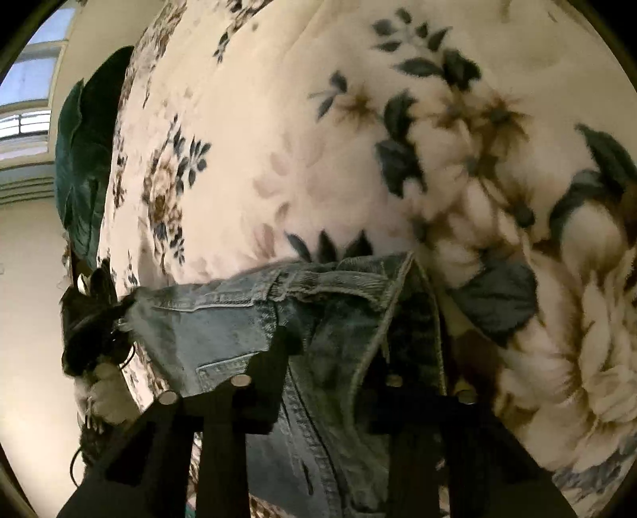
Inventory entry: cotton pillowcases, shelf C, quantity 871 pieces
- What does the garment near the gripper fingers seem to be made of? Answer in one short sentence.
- It seems to be made of denim.
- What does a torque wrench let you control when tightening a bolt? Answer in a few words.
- The tightening torque applied
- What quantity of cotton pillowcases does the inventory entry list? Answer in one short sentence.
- The entry lists 871 pieces.
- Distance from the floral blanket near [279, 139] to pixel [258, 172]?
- The distance is about 3.1 centimetres.
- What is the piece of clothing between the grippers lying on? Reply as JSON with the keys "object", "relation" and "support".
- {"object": "clothing", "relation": "on", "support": "floral bedding"}
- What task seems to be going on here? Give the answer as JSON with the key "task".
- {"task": "handling or folding a garment on a bed"}
